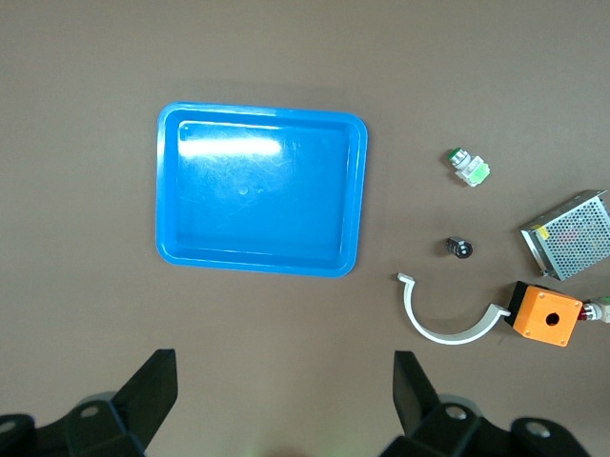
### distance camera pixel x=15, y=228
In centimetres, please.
That's 64.0 centimetres.

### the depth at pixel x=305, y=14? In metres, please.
Close to 0.572 metres.

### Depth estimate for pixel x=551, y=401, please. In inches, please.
Roughly 26.1 inches from the viewpoint.

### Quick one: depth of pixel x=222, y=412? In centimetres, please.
68.6 centimetres.

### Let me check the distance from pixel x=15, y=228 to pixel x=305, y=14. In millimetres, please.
Best guess: 611 millimetres.

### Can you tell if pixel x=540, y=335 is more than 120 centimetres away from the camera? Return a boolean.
False

